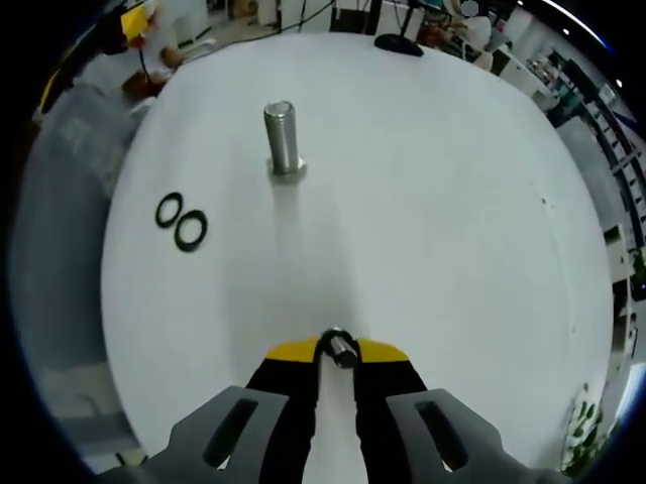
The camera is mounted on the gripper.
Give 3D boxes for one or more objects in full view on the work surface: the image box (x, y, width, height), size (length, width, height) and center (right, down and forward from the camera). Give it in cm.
silver metal bolt: [263, 101, 42, 79], [2.4, 1.8, 6.4], [-2.6, -6.6, 13.8] cm

